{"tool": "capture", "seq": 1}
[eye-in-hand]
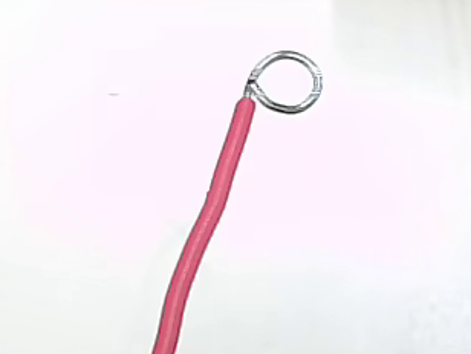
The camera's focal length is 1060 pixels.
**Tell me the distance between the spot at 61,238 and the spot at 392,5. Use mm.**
Around 113mm.

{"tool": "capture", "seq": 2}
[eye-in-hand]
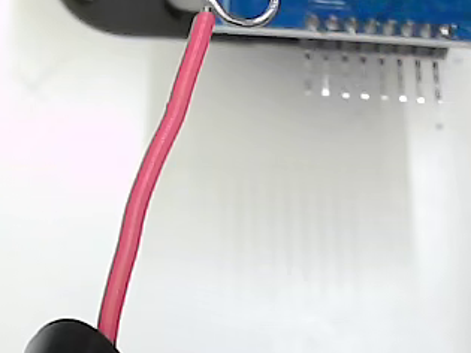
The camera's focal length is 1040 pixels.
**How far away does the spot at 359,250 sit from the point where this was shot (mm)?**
Around 334mm.

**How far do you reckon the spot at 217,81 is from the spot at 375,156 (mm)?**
Around 62mm.

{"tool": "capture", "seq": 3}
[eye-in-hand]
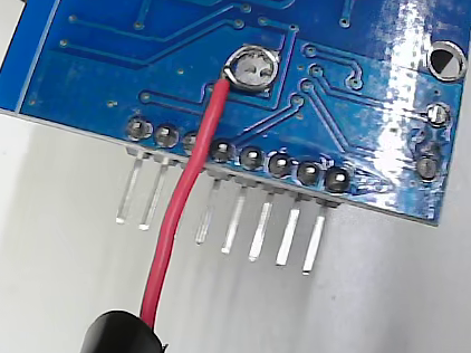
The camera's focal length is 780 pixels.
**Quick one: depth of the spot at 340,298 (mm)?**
Around 213mm.

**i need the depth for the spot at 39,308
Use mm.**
Around 212mm.

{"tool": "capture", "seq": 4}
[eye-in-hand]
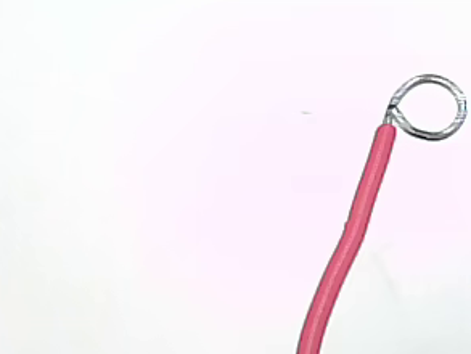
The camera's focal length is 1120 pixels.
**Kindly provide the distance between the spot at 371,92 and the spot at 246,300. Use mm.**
Around 64mm.

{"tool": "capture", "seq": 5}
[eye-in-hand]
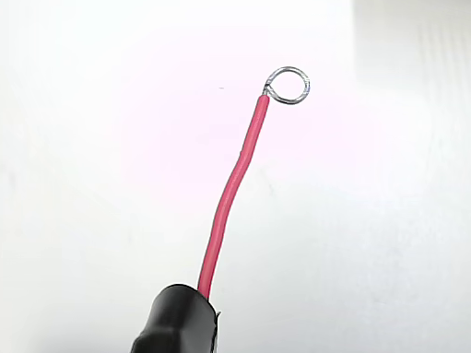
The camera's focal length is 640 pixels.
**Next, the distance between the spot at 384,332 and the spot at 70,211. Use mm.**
Around 137mm.

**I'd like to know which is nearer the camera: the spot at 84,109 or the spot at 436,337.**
The spot at 436,337.

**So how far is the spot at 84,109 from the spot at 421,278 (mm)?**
Around 164mm.

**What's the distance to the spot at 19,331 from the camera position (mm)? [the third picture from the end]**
Around 210mm.

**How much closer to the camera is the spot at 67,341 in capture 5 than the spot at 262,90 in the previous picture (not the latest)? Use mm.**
51mm.

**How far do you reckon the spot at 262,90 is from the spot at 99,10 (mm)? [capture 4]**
Around 58mm.

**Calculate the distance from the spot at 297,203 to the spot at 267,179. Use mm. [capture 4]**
Around 10mm.

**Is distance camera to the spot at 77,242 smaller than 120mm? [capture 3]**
No.

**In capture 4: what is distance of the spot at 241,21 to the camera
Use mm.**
Around 300mm.

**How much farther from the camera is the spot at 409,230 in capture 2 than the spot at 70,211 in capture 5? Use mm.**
78mm.

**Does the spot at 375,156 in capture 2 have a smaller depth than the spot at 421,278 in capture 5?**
No.

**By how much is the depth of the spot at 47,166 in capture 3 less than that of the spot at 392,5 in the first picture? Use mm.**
70mm.

